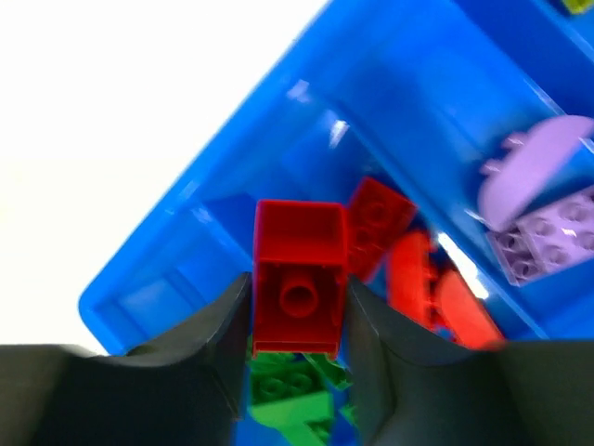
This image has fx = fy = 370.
[request] Moving the center of a region of interest from the purple lego at [549, 241] over to the green square plastic brick at [290, 395], is the horizontal move to the right or left?
[reply] left
[request] Were the photo reflected across its horizontal midline, where would the purple lego at [549, 241] end up, left or right?
[reply] right
[request] If the items were numbered upward starting from the bottom of the picture, which of the purple lego at [549, 241] or the green square plastic brick at [290, 395] gets the smaller number?
[reply] the green square plastic brick
